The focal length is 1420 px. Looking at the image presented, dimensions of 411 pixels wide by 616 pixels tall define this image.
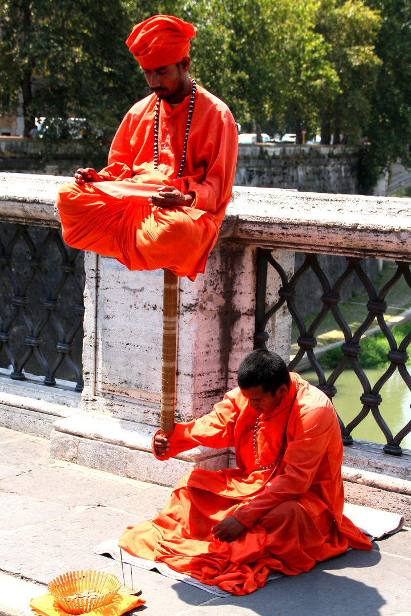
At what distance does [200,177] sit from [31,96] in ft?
94.6

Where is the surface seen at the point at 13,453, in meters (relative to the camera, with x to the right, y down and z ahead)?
(-0.97, 0.74, 7.17)

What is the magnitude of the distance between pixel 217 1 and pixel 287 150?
6.41 metres

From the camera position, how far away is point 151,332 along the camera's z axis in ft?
21.7

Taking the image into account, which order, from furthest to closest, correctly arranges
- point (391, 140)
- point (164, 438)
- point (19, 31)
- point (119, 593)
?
point (391, 140), point (19, 31), point (164, 438), point (119, 593)

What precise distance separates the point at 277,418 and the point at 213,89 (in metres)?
31.4

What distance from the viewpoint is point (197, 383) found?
649cm

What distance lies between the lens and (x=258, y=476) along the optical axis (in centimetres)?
556

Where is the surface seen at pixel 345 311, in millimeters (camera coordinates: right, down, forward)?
(4041, 107, 41031)

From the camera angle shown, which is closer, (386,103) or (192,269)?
(192,269)

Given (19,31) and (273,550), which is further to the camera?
(19,31)

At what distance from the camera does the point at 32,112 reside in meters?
32.2

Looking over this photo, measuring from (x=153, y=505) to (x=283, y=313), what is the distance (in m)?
1.49

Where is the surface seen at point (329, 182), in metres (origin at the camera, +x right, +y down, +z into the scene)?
(4.22, -4.26, 48.37)

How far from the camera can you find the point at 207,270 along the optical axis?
6.40m

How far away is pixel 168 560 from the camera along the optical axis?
502cm

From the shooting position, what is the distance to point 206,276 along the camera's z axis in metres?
6.39

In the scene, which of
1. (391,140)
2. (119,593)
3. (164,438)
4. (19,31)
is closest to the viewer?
(119,593)

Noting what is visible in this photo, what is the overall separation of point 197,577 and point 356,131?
44.6 meters

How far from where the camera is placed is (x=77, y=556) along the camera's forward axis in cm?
511

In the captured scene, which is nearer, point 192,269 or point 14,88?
point 192,269

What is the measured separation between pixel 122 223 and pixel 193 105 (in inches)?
20.4

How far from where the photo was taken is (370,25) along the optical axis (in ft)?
149
